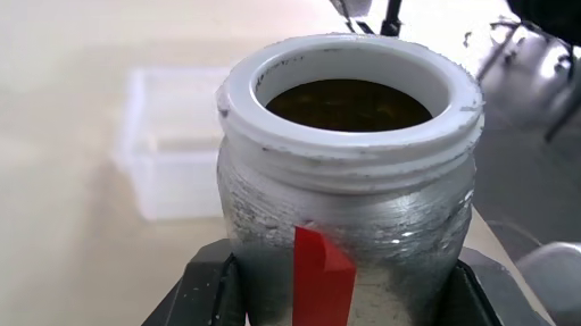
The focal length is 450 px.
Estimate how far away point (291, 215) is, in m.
0.064
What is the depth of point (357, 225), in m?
0.063
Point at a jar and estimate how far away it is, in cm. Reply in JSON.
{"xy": [346, 220], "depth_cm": 6.3}
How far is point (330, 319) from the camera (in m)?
0.073
